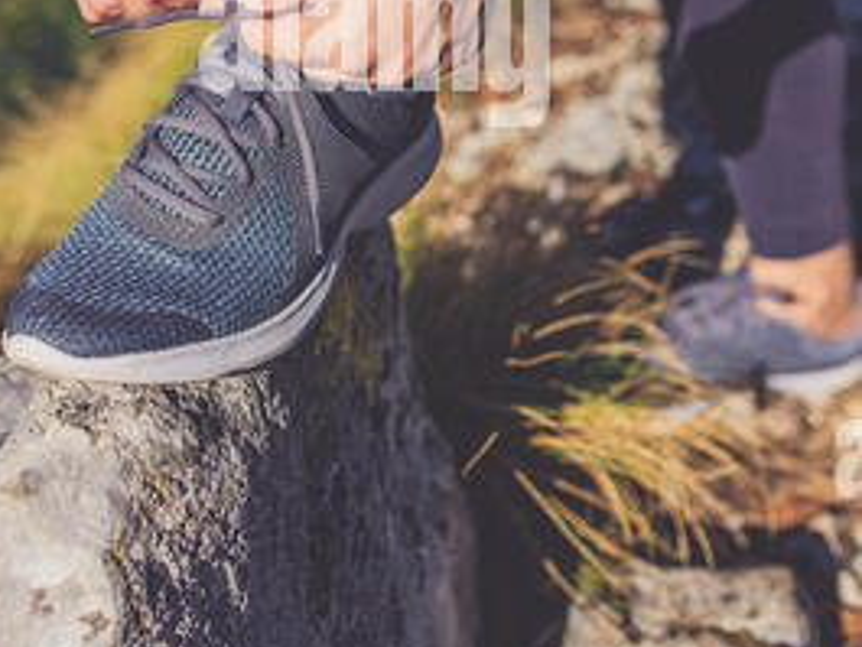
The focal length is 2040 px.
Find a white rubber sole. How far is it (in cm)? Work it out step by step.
Pixel: (265, 333)
Edges: (56, 378), (440, 151)
Apparent size = √((440 − 56)² + (378 − 151)²) = 446 px
Physical size ≈ 20.3 cm
Depth = focal length × physical size / apparent size = 2040 × 20.3 / 446 = 92.9 cm
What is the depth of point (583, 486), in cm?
130.3
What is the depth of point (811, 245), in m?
1.275
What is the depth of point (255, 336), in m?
0.931
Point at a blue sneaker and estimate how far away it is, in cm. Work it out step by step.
Pixel: (222, 225)
Edges: (30, 369), (427, 95)
Apparent size = √((427 − 30)² + (369 − 95)²) = 482 px
Physical size ≈ 22.7 cm
Depth = focal length × physical size / apparent size = 2040 × 22.7 / 482 = 96.1 cm
